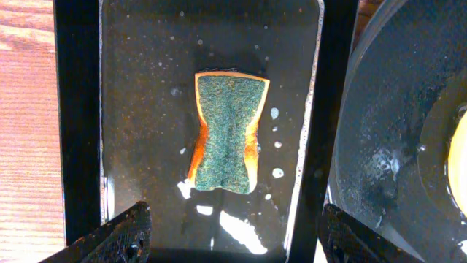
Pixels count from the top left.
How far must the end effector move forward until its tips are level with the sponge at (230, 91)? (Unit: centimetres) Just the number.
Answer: 9.0
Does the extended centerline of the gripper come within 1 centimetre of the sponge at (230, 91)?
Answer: no
